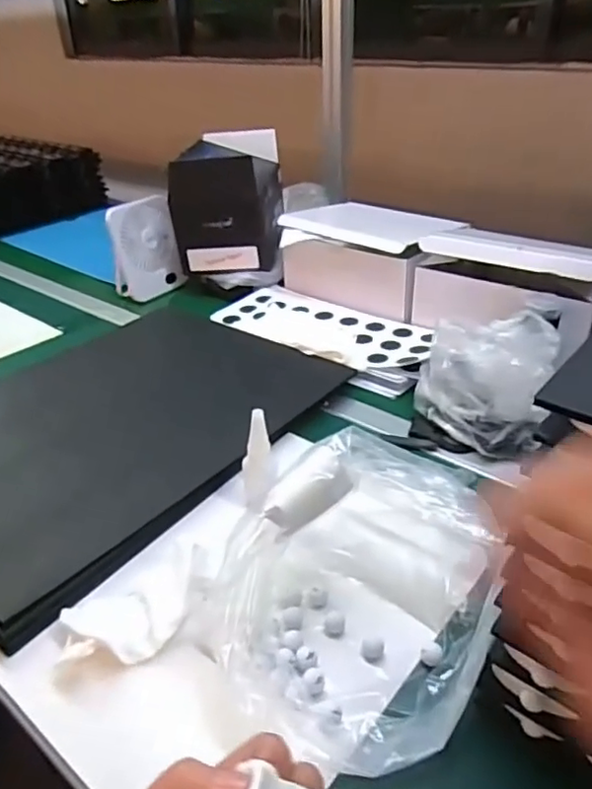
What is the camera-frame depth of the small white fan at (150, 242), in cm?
106.8
